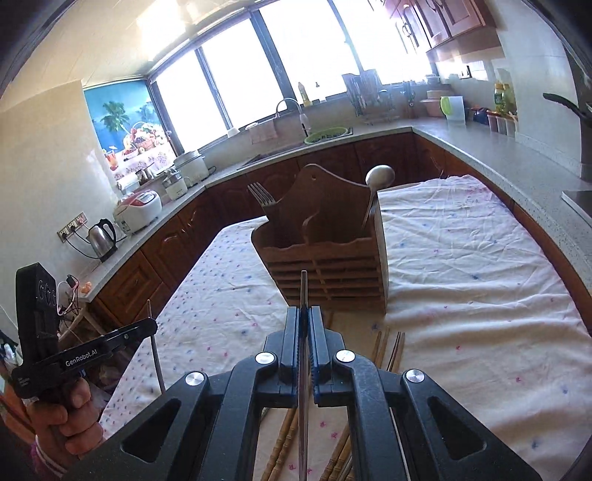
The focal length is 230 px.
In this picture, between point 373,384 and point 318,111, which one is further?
point 318,111

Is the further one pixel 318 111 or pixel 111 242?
pixel 318 111

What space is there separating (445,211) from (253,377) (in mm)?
478

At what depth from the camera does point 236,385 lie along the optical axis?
62 millimetres

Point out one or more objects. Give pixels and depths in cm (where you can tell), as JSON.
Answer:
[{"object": "rice cooker", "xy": [138, 208], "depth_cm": 105.8}, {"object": "wooden utensil holder", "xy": [326, 248], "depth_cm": 24.2}, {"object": "fork", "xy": [261, 197], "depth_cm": 29.8}, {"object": "kettle", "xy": [101, 235]}, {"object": "cloth", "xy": [462, 266], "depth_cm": 27.9}, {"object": "spoon", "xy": [377, 181], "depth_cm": 24.3}]

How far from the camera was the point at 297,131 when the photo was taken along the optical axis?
1653mm

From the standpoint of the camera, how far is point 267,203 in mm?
298

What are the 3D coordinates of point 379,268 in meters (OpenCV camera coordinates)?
(0.085, 0.016, 0.236)

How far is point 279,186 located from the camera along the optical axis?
142.6 cm

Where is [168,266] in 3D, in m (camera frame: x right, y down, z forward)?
(-0.762, 0.070, 1.161)

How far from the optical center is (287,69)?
1496 mm

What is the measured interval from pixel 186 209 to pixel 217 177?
39.4 centimetres

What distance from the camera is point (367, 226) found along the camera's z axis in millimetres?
219

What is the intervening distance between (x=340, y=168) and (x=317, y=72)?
1040 millimetres

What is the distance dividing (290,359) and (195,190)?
1682mm

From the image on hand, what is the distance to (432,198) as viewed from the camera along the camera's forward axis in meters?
0.451

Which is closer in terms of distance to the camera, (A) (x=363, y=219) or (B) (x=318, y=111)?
(A) (x=363, y=219)

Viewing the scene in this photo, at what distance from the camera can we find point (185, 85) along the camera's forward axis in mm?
1648
